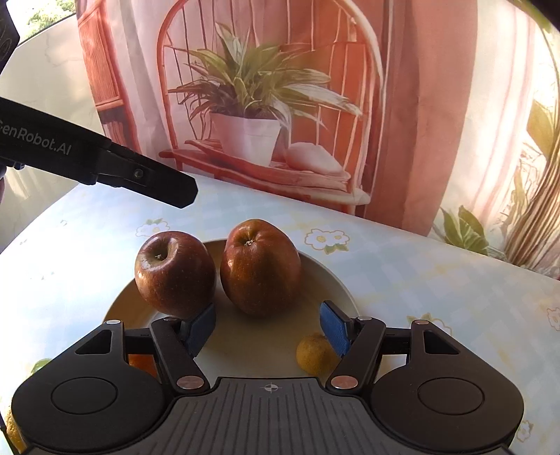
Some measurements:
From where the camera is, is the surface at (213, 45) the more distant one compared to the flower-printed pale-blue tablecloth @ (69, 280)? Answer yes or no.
yes

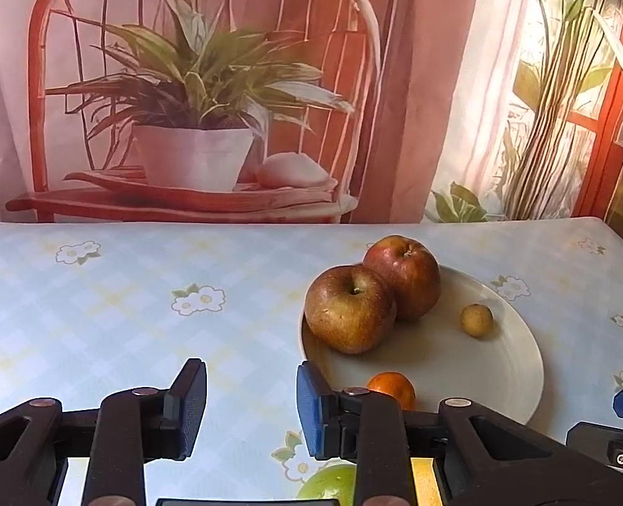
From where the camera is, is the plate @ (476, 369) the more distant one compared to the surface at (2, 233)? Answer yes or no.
no

